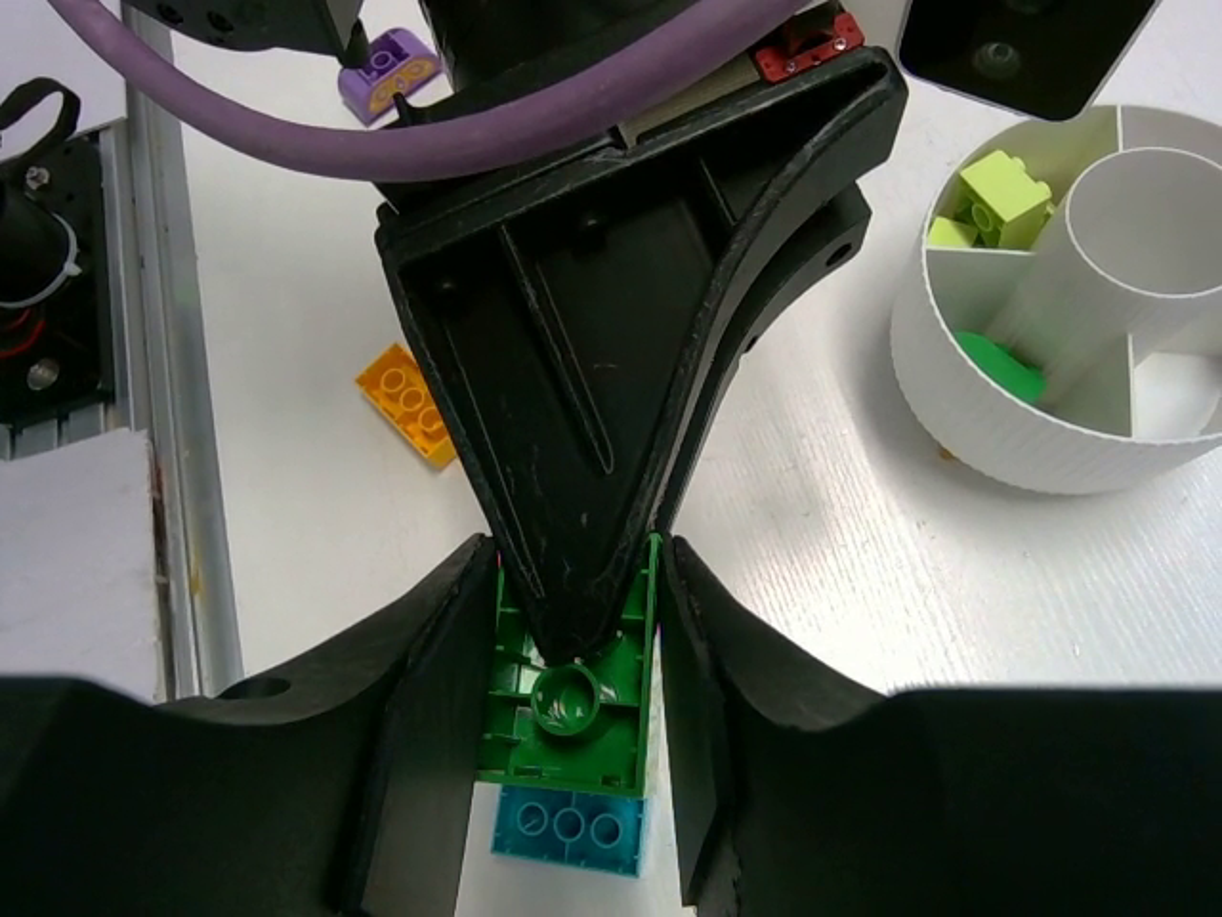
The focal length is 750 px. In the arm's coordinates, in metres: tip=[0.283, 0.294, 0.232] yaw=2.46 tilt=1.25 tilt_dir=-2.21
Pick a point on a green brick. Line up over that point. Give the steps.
Green brick: pixel (526, 723)
Where the gripper would land: (580, 552)
Gap right in the picture ≈ -0.011 m
Gap up in the picture ≈ -0.033 m
Picture right, in the arm's axes = (cos(yaw), sin(yaw)) = (cos(2.46), sin(2.46)) = (-0.777, 0.630)
Picture up, in the arm's axes = (-sin(yaw), cos(yaw)) = (-0.630, -0.777)
Move = gap right * picture right + gap up * picture up = -0.011 * (-0.777, 0.630) + (-0.033) * (-0.630, -0.777) = (0.029, 0.019) m
Target = tip + move = (0.283, 0.294) + (0.029, 0.019) = (0.312, 0.313) m
Length of the move = sqrt(0.029^2 + 0.019^2) = 0.035 m
Lined up to begin with (within 0.02 m)? 0.035 >= 0.02, so no
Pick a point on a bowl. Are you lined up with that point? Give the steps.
Bowl: pixel (1032, 436)
Where the gripper would land: (580, 552)
Gap right in the picture ≈ 0.152 m
Gap up in the picture ≈ 0.074 m
Picture right, in the arm's axes = (cos(yaw), sin(yaw)) = (cos(2.46), sin(2.46)) = (-0.777, 0.630)
Picture up, in the arm's axes = (-sin(yaw), cos(yaw)) = (-0.630, -0.777)
Move = gap right * picture right + gap up * picture up = 0.152 * (-0.777, 0.630) + 0.074 * (-0.630, -0.777) = (-0.165, 0.038) m
Target = tip + move = (0.283, 0.294) + (-0.165, 0.038) = (0.118, 0.332) m
Length of the move = sqrt((-0.165)^2 + 0.038^2) = 0.169 m
Lined up (within 0.02 m)? 0.169 >= 0.02, so no
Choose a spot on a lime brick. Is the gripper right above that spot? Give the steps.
Lime brick: pixel (1003, 197)
Where the gripper would land: (580, 552)
Gap right in the picture ≈ 0.152 m
Gap up in the picture ≈ 0.174 m
Picture right, in the arm's axes = (cos(yaw), sin(yaw)) = (cos(2.46), sin(2.46)) = (-0.777, 0.630)
Picture up, in the arm's axes = (-sin(yaw), cos(yaw)) = (-0.630, -0.777)
Move = gap right * picture right + gap up * picture up = 0.152 * (-0.777, 0.630) + 0.174 * (-0.630, -0.777) = (-0.228, -0.039) m
Target = tip + move = (0.283, 0.294) + (-0.228, -0.039) = (0.055, 0.255) m
Length of the move = sqrt((-0.228)^2 + (-0.039)^2) = 0.231 m
Lined up (within 0.02 m)? 0.231 >= 0.02, so no
